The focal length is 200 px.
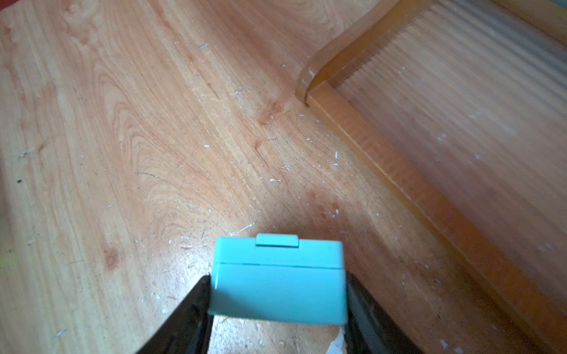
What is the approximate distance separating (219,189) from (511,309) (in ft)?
0.623

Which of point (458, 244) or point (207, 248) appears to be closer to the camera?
point (458, 244)

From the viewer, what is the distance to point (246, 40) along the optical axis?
20.1 centimetres

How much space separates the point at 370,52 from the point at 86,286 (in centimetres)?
29.2

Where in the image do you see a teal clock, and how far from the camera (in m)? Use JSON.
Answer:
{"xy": [279, 290], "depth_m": 0.085}

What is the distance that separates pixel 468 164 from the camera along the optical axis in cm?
14.7

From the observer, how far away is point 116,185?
0.173m

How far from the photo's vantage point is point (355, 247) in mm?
141

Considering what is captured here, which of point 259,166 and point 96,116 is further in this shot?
point 96,116

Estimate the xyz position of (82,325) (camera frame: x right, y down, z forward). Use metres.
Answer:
(-0.143, 0.105, 0.146)

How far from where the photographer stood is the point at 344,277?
8.7 cm

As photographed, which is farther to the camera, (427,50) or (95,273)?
(427,50)

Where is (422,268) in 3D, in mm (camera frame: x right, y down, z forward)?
(98, 60, 134)

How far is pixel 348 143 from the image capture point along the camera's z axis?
0.141m

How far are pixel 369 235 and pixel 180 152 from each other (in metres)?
0.166

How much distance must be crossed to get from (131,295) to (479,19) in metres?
0.364

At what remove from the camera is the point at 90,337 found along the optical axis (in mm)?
143

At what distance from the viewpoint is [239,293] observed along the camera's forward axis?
85 mm
